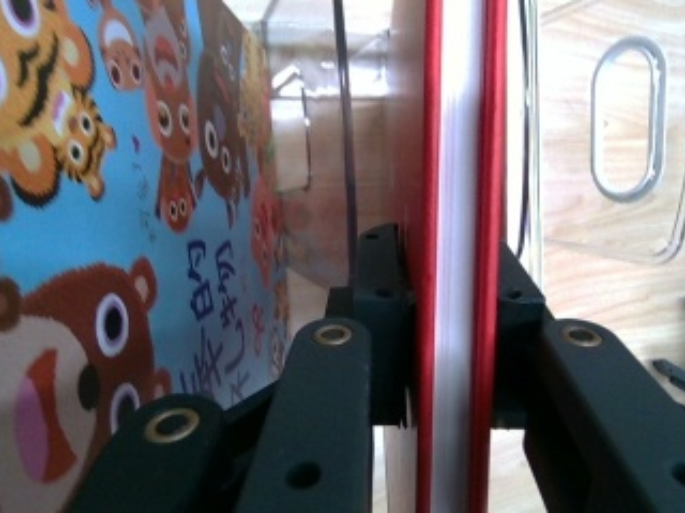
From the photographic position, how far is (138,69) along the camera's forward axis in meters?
0.110

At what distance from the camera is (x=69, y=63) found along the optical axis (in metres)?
0.086

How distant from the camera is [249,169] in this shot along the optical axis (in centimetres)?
21.1

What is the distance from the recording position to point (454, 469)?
0.252 ft

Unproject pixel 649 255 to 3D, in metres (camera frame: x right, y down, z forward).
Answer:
(0.285, -0.001, 0.406)

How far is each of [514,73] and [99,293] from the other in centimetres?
17.2

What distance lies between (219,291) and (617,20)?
0.389 m

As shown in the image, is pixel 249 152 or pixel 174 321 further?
pixel 249 152

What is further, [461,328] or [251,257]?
[251,257]

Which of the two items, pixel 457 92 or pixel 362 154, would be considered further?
pixel 362 154

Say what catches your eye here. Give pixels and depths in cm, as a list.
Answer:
- red book [457,214]: 7.2 cm

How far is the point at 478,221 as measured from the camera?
0.072 meters

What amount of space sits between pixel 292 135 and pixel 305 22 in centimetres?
6.8

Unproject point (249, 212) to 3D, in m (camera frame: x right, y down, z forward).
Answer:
(-0.040, -0.019, 0.208)

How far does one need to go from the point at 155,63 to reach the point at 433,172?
85 millimetres

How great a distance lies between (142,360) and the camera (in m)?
0.106

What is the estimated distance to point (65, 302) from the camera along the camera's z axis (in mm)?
82

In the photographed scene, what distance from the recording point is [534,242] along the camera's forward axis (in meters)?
0.205
